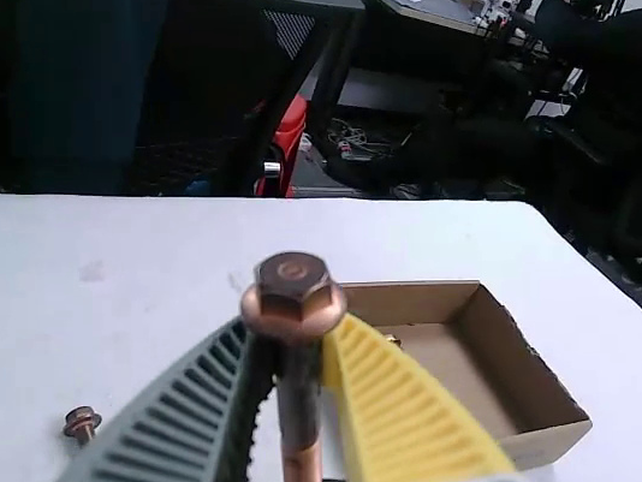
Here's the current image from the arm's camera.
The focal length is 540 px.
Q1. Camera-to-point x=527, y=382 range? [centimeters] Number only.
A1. 43.8

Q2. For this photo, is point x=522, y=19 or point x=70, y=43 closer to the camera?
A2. point x=70, y=43

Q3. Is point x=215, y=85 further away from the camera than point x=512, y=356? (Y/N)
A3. Y

